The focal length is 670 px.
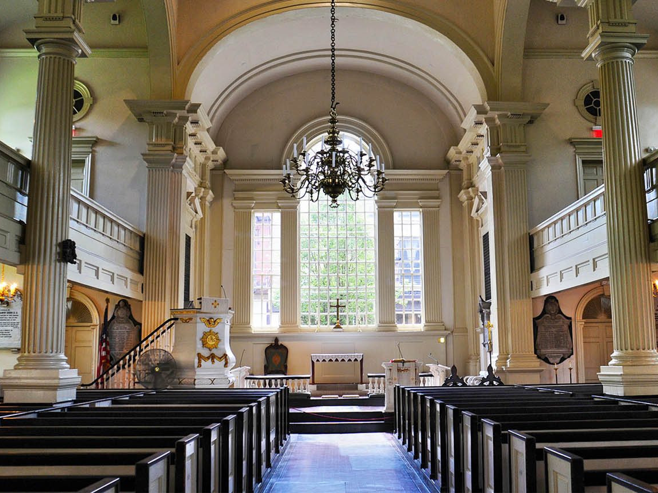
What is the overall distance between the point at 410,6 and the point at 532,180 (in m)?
4.40

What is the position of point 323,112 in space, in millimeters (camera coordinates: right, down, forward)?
(-134, -3527, 17713)

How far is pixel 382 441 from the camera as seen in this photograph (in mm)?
9156

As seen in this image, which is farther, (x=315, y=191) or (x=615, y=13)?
(x=315, y=191)

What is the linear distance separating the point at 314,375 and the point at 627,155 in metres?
9.72

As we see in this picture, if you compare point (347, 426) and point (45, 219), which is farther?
point (347, 426)

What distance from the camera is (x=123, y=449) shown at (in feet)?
12.4

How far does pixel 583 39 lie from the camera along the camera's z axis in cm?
1409

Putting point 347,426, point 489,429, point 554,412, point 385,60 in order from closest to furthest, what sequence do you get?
point 489,429
point 554,412
point 347,426
point 385,60

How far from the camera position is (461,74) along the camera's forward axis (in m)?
15.2

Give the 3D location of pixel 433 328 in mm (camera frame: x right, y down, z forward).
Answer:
(2623, 2060, 16857)

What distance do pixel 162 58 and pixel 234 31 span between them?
63.2 inches

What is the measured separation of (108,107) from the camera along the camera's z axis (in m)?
14.1

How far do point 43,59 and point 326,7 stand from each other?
285 inches

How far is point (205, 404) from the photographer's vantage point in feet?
21.7

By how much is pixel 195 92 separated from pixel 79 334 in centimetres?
567

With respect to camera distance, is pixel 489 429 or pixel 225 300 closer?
pixel 489 429

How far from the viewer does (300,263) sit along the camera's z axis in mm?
17542

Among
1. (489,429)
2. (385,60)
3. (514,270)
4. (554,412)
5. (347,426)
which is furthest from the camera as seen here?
(385,60)

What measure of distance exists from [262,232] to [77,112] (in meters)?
5.50

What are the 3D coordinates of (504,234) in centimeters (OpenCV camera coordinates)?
(350, -24, 1335)

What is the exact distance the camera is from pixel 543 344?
13.1 meters

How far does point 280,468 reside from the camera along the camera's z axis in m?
7.11
